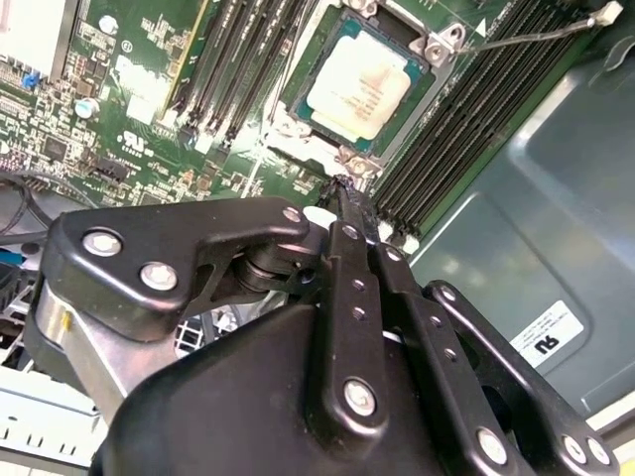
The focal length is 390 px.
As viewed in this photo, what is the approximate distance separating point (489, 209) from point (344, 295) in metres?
0.159

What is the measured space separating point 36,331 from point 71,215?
0.027 metres

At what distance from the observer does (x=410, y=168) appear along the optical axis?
0.233 meters

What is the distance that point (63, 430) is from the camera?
23.3 centimetres

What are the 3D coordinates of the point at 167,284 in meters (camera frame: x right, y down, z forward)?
(-0.027, 0.009, 0.072)

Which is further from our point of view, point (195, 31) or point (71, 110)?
point (71, 110)

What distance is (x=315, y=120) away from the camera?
212 mm

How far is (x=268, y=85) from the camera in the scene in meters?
0.206

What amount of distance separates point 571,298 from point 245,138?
0.576 ft

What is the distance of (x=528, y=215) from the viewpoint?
191mm

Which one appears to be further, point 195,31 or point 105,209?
point 195,31

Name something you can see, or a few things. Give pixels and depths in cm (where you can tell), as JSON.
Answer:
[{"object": "cpu", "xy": [362, 84], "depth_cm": 20.0}, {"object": "thin wire lever", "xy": [526, 39]}, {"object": "socket", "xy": [288, 125], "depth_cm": 21.3}]

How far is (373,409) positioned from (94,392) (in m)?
0.050

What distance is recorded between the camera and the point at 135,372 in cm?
6.7

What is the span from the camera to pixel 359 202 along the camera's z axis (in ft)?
0.527

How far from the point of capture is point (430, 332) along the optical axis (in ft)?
0.301

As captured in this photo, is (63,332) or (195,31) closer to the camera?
(63,332)

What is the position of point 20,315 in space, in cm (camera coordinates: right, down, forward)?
(-18.0, 4.9, 23.6)
